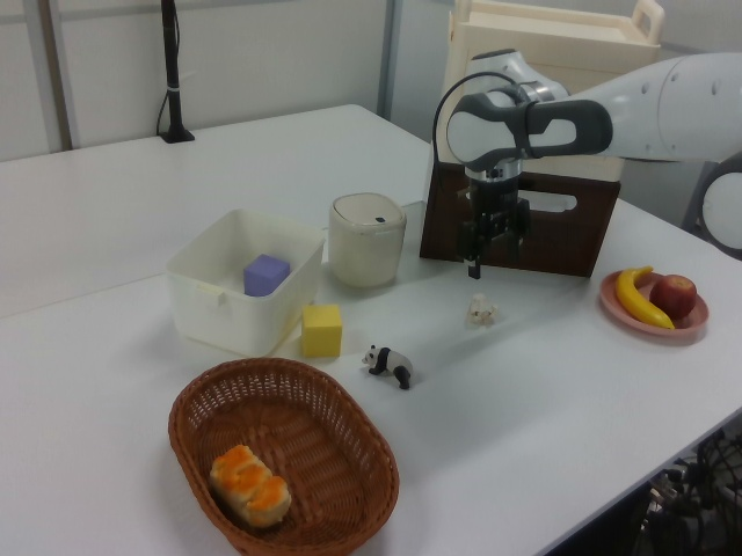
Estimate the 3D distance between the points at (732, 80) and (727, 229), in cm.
15.1
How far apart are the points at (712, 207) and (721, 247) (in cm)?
3.9
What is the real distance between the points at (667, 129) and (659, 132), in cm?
1.2
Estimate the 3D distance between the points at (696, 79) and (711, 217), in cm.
15.2
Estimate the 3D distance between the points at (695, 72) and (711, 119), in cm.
5.5
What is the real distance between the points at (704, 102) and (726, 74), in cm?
3.0
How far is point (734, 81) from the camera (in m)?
0.659
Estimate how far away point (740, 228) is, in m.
0.607
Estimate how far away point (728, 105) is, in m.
0.660
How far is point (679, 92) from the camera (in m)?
0.701
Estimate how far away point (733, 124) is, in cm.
66.2
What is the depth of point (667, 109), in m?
0.713
